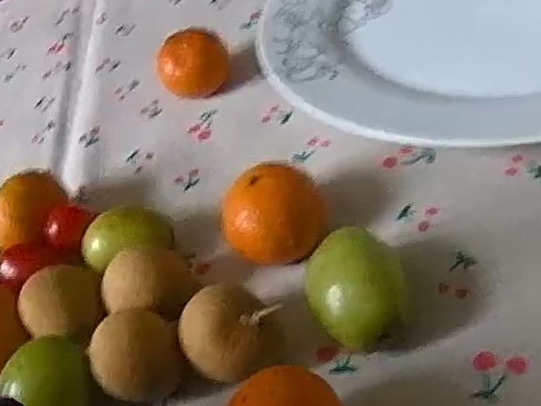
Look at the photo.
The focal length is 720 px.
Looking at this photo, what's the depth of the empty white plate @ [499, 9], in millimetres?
I'd say 273mm.
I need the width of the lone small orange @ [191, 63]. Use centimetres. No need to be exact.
Maybe 3cm.
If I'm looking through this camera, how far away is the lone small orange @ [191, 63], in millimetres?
Its depth is about 286mm.
